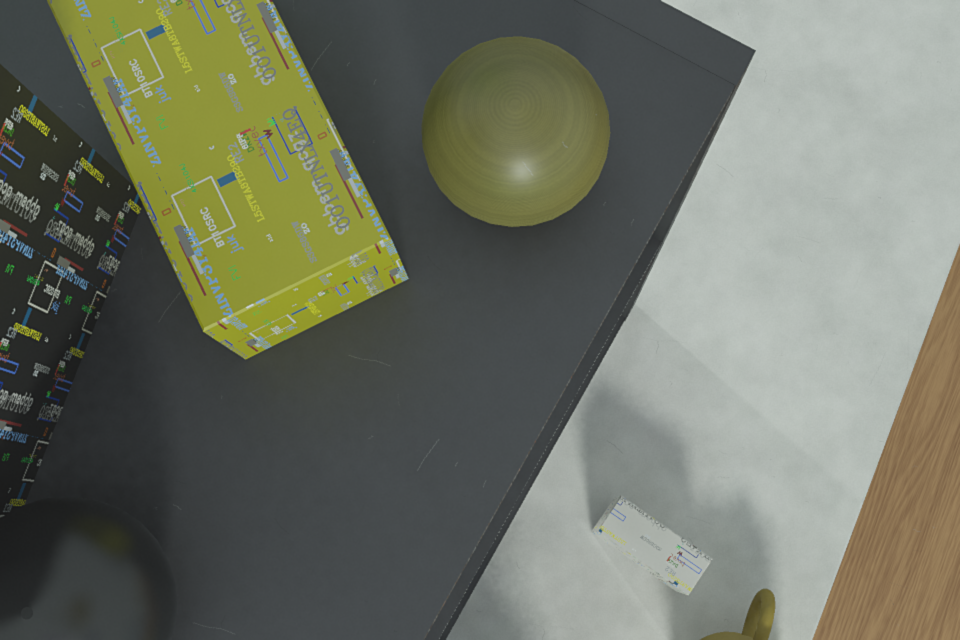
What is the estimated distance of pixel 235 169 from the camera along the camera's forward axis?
46.6 cm

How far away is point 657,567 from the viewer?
1.007 metres

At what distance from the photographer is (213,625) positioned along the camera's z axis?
1.691ft

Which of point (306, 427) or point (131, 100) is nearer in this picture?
point (131, 100)

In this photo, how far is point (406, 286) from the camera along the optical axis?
0.532 m

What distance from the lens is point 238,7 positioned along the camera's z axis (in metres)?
0.474

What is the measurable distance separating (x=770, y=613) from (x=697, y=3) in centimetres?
48.6

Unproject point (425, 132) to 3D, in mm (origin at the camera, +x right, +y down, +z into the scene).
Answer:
(-19, -65, 495)

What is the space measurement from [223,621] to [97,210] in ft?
0.501

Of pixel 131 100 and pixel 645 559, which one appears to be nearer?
pixel 131 100

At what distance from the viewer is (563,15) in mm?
546

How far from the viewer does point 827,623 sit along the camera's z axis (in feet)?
6.336

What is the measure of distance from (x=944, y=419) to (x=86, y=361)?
164.0cm

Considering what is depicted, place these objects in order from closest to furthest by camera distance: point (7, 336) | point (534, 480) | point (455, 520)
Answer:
point (7, 336) < point (455, 520) < point (534, 480)

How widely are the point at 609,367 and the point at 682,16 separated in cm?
59.1

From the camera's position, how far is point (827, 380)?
1109 mm

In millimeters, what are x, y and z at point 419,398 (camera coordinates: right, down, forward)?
(-22, 29, 526)

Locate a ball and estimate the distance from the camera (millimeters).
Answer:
(515, 131), 473 millimeters
